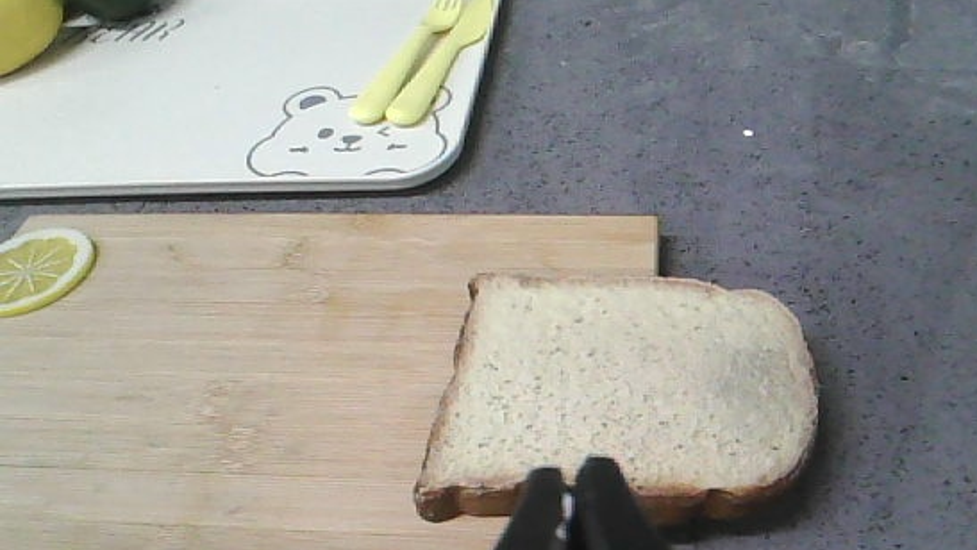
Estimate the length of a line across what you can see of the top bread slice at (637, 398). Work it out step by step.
Physical span ≈ 13.6 cm
Opposite edges: (444, 397), (816, 400)
Span in the image = √((816 - 444)² + (400 - 397)²) = 372 px
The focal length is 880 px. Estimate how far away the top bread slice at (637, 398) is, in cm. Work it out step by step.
Distance = focal length · physical span / span in the image = 880 · 13.6 / 372 = 32.2 cm
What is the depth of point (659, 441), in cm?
30.8
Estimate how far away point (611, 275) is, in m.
0.393
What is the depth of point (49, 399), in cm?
36.7
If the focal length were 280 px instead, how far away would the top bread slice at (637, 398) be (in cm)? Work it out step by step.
Distance = focal length · physical span / span in the image = 280 · 13.6 / 372 = 10.2 cm
